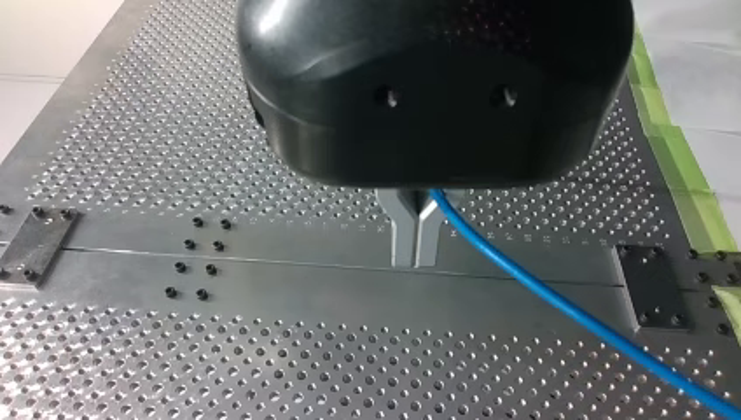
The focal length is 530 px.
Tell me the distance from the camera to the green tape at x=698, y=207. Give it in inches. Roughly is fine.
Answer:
24
